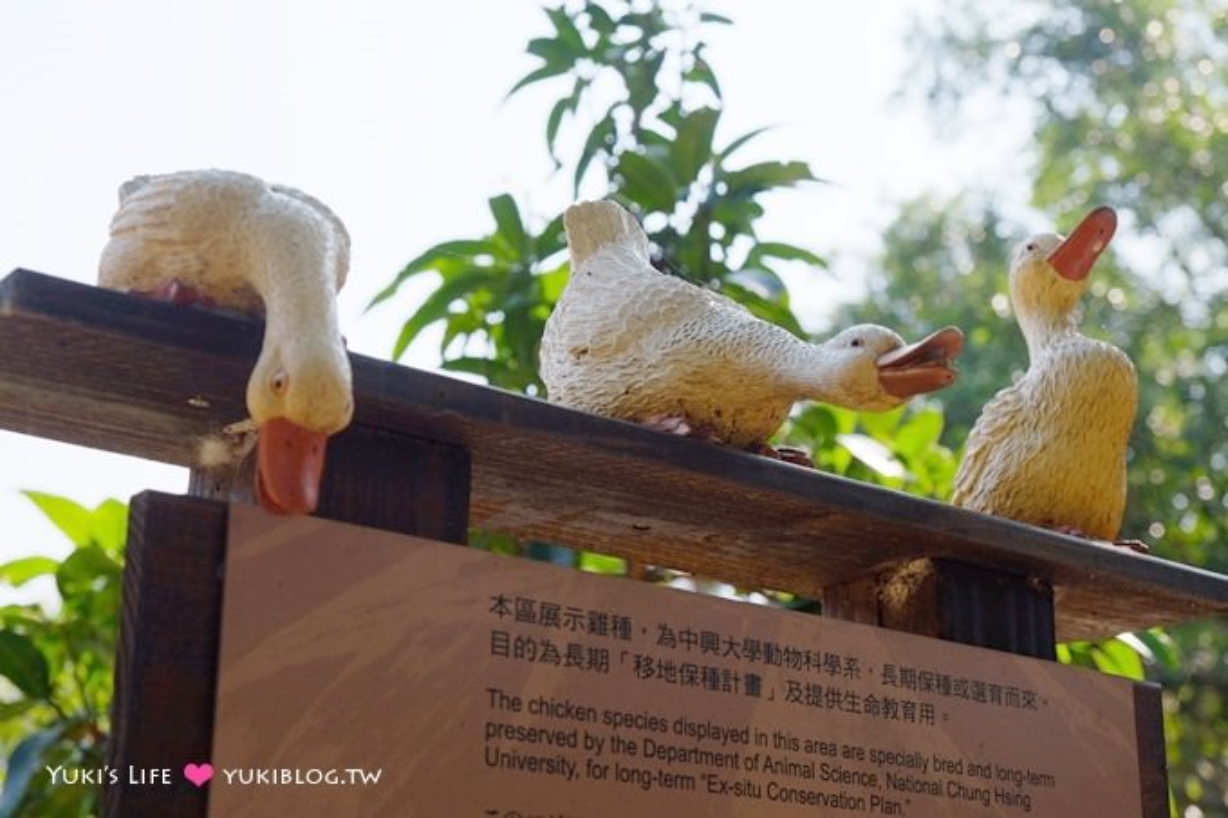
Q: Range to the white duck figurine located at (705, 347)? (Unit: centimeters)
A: 165.0
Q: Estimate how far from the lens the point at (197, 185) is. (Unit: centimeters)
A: 147.0
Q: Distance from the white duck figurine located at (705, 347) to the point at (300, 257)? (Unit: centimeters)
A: 35.2
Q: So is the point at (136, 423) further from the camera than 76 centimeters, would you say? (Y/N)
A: Y
